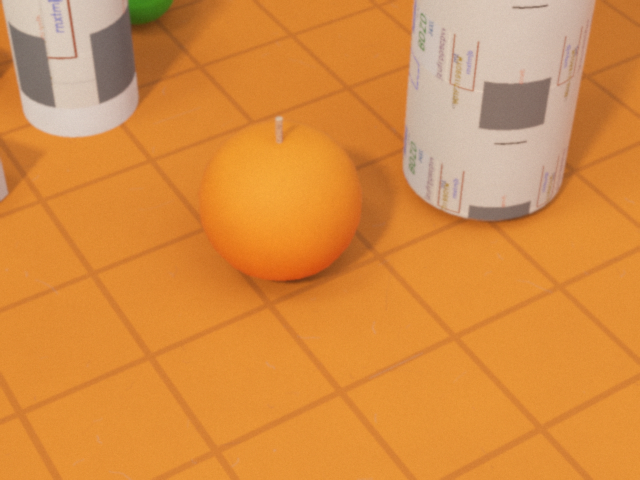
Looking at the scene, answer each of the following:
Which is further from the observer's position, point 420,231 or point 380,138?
point 380,138

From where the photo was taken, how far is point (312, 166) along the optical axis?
44.0 centimetres

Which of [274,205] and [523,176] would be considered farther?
[523,176]

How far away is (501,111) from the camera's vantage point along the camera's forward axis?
0.45 m

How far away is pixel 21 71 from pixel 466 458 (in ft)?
0.82

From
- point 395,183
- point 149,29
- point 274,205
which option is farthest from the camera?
point 149,29

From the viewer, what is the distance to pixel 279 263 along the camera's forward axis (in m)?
0.44

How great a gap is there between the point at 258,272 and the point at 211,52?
0.17 metres

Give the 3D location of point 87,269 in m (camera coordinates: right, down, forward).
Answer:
(-0.089, 0.011, 0.476)

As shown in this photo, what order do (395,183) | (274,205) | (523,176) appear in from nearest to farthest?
(274,205), (523,176), (395,183)

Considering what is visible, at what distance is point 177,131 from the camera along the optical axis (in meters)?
0.54

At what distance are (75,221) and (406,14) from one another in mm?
205

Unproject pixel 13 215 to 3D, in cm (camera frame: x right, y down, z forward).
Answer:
(-12.2, -1.0, 49.8)

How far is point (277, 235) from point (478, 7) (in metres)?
0.10

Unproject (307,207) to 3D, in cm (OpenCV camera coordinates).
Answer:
(-0.4, -1.1, 43.6)

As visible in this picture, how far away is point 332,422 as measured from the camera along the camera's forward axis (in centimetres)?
42.4

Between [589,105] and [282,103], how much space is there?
0.14m

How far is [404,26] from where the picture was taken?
0.60m

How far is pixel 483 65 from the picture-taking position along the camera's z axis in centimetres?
44.1

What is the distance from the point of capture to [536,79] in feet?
1.46

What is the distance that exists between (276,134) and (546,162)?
0.11 meters

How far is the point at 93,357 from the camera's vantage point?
1.457ft
